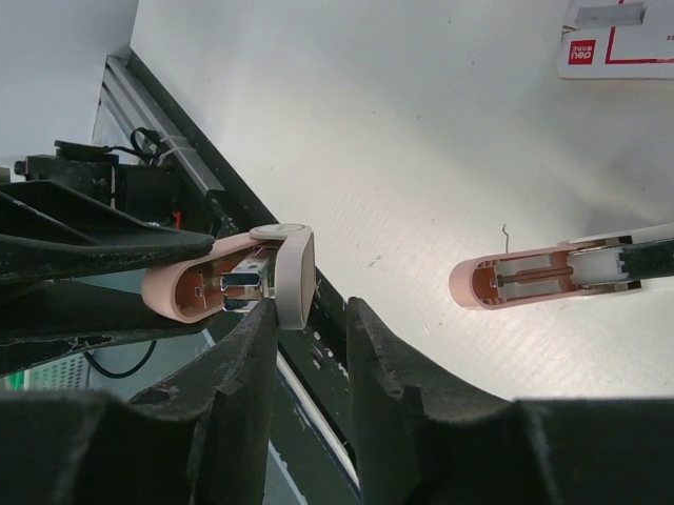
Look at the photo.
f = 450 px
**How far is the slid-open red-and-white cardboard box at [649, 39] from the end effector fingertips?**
0.172 m

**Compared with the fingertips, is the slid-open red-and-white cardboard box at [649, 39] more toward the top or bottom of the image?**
top

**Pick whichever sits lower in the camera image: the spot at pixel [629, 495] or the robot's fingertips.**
the spot at pixel [629, 495]

